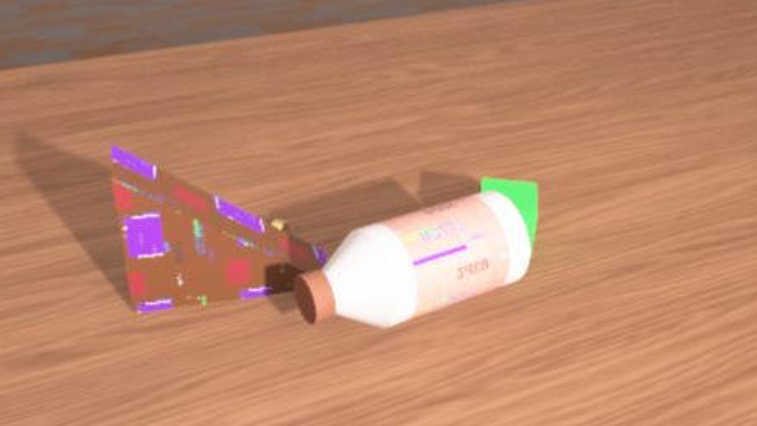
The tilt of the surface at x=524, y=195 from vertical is 90 deg.
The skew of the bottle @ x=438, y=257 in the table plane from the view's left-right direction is 31 deg.
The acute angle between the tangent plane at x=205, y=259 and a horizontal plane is 90 deg.
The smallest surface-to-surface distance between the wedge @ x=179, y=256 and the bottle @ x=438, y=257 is 2 cm.
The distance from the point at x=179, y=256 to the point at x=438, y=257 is 16 cm.
